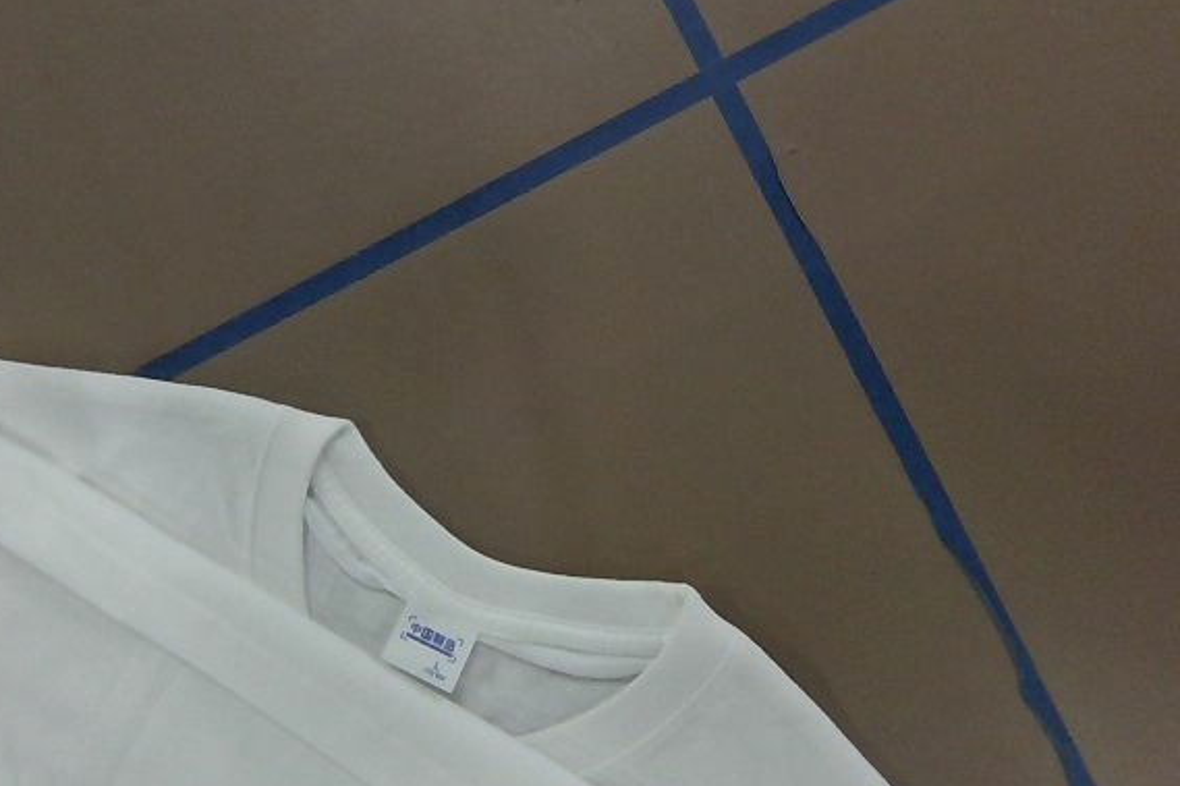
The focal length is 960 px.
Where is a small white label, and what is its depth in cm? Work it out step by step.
Position in the image: (430, 648)
Opposite edges: (395, 628), (464, 663)
Size in the image = √((464 − 395)² + (663 − 628)²) = 77 px
Real size ≈ 2.9 cm
Depth = focal length × real size / size in the image = 960 × 2.9 / 77 = 36.2 cm
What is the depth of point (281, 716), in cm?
36.9
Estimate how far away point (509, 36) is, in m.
0.37
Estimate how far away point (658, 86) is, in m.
0.36
